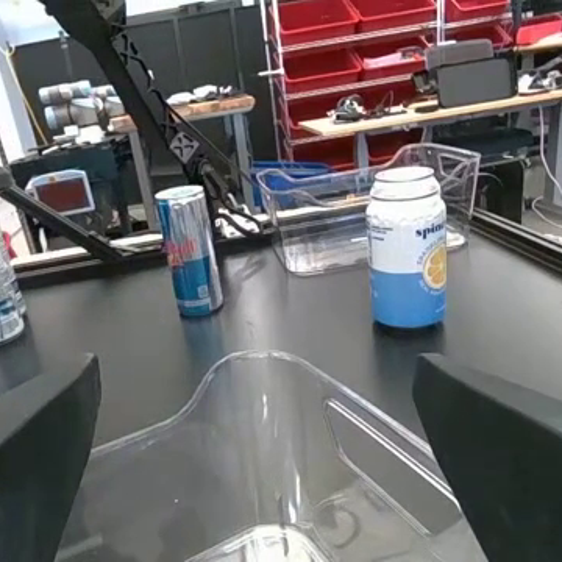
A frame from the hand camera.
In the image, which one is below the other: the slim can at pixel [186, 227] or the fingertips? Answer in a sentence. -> In the image, the fingertips are below the slim can at pixel [186, 227].
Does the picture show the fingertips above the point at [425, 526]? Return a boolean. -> True.
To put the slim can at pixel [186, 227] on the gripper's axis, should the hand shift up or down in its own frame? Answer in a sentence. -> In the gripper's frame, the vertical direction toward the slim can at pixel [186, 227] is down.
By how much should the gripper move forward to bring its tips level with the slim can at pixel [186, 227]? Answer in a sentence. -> The remaining forward travel before the fingers are even with the slim can at pixel [186, 227] is 42.6 centimetres.
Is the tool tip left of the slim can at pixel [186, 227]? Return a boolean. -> False
